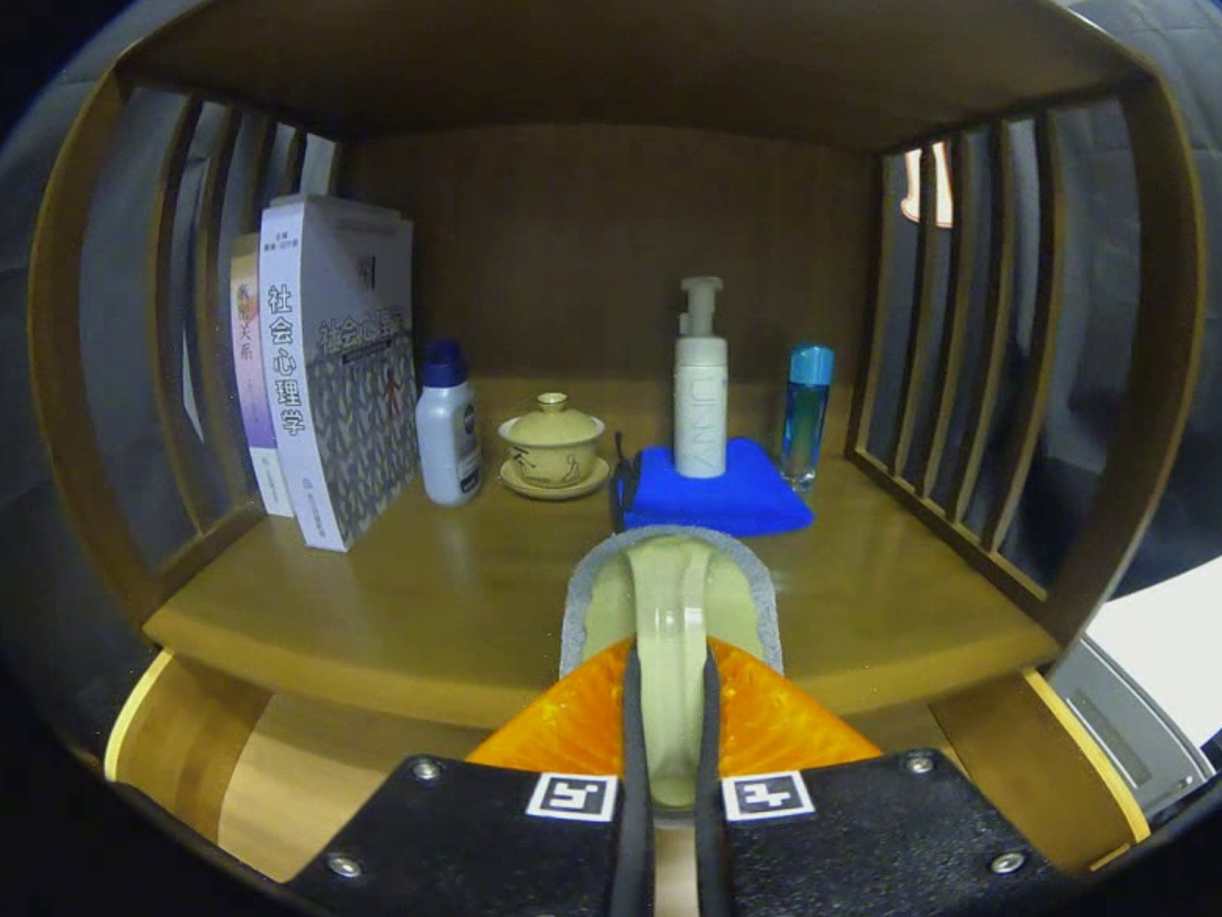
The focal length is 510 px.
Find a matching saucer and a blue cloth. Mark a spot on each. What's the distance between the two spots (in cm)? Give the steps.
Matching saucer: pixel (602, 466), depth ≈ 41.3 cm
Blue cloth: pixel (741, 502), depth ≈ 36.1 cm
Gap across the image ≈ 10.9 cm
Depth gap = 41.3 − 36.1 = 5.2 cm
Total distance = √(gap across the image² + depth gap²) = √(10.9² + 5.2²) = 12.1 cm
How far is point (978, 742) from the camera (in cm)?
22.3
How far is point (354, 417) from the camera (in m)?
0.30
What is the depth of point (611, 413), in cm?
48.1
